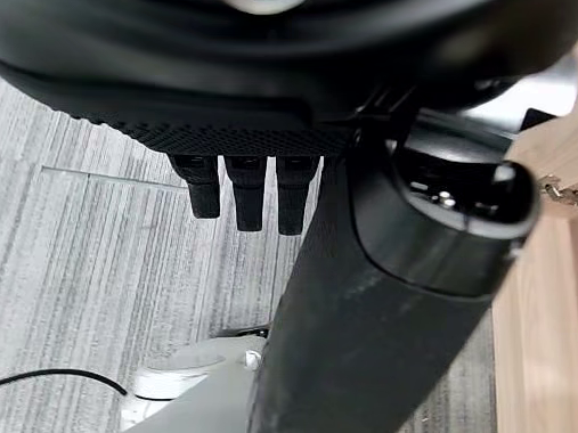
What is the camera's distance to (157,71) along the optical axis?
2.02 inches

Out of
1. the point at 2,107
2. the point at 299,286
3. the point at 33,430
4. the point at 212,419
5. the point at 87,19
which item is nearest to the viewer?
the point at 87,19

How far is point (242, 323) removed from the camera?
0.595 m

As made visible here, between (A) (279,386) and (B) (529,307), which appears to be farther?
(B) (529,307)

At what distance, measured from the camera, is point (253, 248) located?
2.073ft

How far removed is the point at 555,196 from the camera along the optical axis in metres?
0.525

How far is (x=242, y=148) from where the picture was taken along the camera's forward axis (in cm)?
8.9

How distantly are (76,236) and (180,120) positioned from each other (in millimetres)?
654

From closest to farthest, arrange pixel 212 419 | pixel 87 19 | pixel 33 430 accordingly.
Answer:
pixel 87 19 < pixel 212 419 < pixel 33 430

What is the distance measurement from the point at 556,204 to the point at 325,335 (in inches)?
24.34

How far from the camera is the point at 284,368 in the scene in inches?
3.25

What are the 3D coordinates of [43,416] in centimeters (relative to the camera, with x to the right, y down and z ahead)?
(-38.1, 31.1, 53.0)

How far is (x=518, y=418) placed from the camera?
0.553 metres

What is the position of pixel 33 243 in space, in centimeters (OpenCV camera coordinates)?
(-44.7, 4.7, 59.7)

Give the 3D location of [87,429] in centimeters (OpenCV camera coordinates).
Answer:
(-31.3, 33.0, 53.1)

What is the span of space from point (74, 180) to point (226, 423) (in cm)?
60.6

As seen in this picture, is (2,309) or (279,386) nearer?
(279,386)

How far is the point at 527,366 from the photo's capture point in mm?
557

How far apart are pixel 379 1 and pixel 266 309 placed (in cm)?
59.3

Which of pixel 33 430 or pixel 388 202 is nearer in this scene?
pixel 388 202

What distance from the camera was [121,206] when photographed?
2.064ft

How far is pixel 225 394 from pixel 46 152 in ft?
2.080

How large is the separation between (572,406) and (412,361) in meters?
0.684
